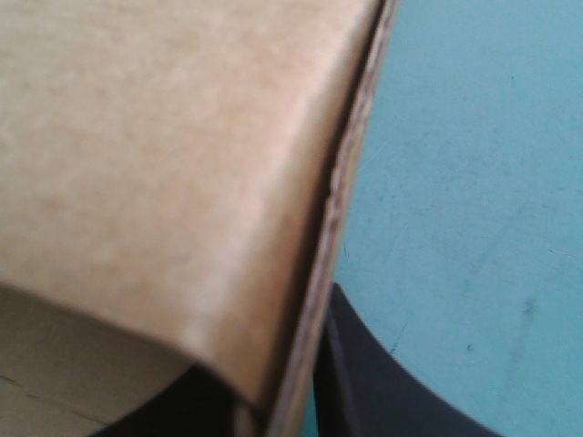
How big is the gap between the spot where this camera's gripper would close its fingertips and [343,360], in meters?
0.042

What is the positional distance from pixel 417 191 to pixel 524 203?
56 millimetres

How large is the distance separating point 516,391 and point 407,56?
0.644 ft

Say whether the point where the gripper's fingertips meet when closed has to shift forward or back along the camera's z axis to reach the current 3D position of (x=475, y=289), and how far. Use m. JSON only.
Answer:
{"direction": "forward", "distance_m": 0.106}

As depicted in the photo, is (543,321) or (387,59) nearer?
(543,321)

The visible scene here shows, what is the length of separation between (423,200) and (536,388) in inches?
4.06

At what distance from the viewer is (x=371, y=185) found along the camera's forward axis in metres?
0.253

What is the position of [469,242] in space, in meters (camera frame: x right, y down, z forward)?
(0.094, 0.024, 0.238)

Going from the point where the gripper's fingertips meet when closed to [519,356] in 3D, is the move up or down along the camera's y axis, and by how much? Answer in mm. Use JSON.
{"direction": "down", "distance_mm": 43}

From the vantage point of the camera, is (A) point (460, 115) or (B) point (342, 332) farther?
(A) point (460, 115)

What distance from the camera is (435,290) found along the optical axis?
22.9 cm

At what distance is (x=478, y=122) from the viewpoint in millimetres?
265

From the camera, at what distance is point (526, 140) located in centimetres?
25.9

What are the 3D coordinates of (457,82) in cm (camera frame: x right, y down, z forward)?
(10.2, -7.0, 27.6)

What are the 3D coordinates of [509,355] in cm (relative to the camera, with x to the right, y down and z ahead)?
(10.4, 7.5, 21.6)

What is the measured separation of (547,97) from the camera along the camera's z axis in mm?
269

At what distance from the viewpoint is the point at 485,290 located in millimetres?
228

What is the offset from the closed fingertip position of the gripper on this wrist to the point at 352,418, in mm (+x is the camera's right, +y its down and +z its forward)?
(7, -1, -59)

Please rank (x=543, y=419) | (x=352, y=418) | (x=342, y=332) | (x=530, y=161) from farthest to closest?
(x=530, y=161), (x=543, y=419), (x=342, y=332), (x=352, y=418)

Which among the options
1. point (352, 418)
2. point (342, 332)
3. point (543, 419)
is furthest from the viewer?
point (543, 419)

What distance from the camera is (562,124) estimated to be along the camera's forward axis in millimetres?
262

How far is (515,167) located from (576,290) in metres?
0.071

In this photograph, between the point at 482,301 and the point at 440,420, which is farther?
the point at 482,301

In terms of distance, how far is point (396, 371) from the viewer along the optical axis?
0.261ft

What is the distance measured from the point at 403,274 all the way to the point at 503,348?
57 millimetres

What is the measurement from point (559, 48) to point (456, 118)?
85 millimetres

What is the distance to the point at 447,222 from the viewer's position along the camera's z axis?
0.243 m
